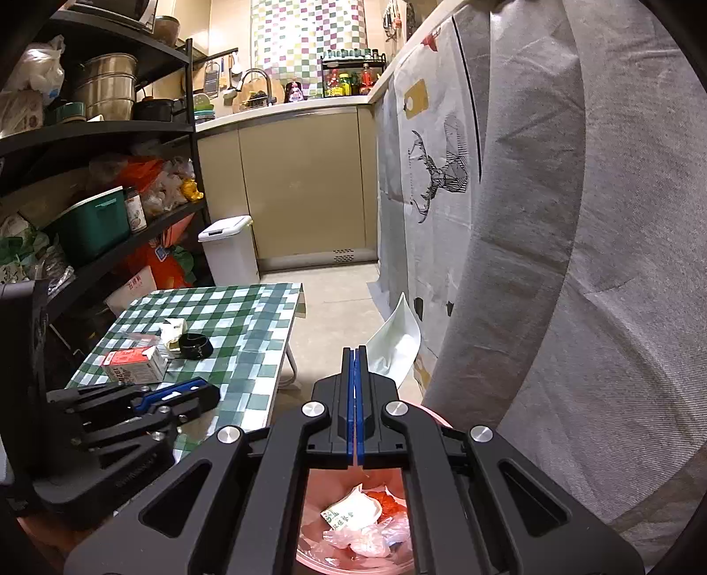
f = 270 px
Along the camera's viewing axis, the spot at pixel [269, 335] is 43.2 centimeters out.
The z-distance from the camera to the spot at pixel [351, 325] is 96.5 centimeters.
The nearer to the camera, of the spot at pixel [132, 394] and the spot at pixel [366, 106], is the spot at pixel [132, 394].
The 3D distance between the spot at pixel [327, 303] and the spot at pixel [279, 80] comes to 145.4 centimeters.
